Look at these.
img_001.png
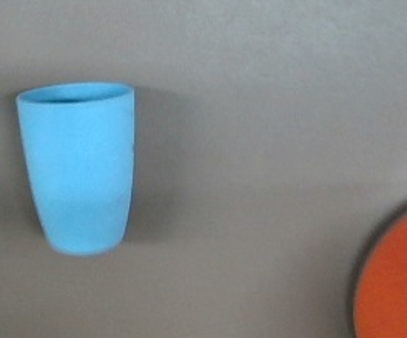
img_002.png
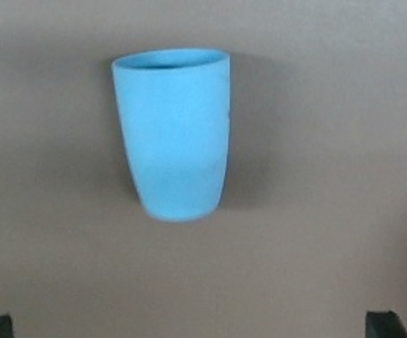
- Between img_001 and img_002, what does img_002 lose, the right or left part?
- right
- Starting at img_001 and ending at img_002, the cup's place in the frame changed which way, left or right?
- right
